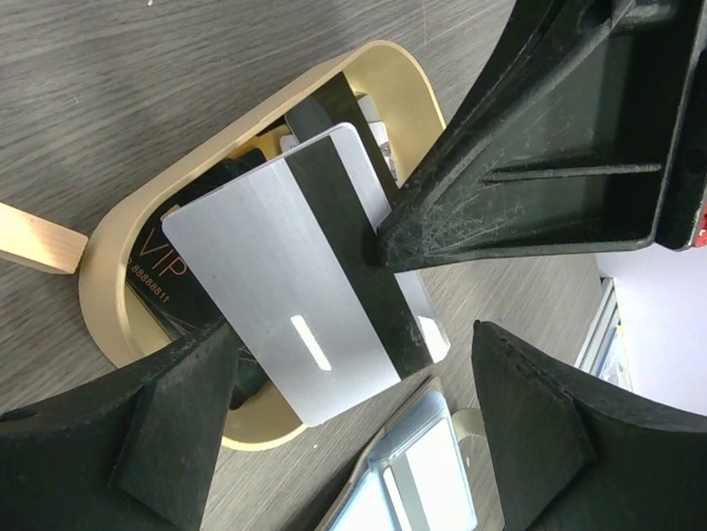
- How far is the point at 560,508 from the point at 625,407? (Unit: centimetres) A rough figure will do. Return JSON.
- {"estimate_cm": 2}
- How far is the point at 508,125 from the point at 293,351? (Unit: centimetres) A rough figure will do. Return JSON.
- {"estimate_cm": 9}
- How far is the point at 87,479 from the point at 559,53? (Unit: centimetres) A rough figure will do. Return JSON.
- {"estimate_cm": 13}
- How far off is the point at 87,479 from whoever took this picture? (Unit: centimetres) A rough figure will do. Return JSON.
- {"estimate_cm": 7}
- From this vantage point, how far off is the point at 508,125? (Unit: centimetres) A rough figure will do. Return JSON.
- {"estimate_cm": 12}
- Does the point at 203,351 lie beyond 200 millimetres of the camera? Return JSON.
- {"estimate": false}
